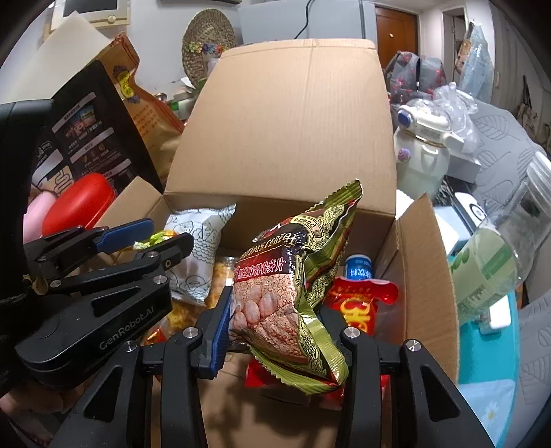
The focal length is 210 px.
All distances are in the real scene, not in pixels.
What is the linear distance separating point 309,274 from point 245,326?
3.4 cm

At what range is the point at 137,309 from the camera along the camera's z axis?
6.8 centimetres

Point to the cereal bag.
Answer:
(293,275)

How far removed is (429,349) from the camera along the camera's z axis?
0.070m

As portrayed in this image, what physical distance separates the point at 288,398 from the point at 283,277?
101mm

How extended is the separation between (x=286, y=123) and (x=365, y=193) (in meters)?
0.099

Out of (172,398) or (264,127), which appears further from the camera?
(264,127)

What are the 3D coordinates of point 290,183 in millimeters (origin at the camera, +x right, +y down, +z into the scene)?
(17, -44, 175)

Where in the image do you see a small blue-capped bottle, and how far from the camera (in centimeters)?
(358, 269), 18.8 centimeters

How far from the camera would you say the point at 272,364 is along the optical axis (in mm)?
77

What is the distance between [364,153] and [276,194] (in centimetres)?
8.6

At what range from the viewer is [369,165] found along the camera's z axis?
159 mm

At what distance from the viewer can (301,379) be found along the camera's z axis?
0.067 meters

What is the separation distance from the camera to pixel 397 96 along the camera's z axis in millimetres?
363

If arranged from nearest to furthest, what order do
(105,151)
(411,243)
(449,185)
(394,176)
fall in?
(411,243) → (394,176) → (105,151) → (449,185)

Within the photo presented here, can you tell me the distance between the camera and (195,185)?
0.200 meters

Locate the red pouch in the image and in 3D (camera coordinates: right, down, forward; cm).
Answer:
(362, 299), at (5.7, 4.0, 11.9)

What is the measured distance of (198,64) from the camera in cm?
33.9

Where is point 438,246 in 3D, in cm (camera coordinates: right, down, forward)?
(9.4, 0.6, 9.2)

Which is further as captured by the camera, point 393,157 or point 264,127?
point 264,127
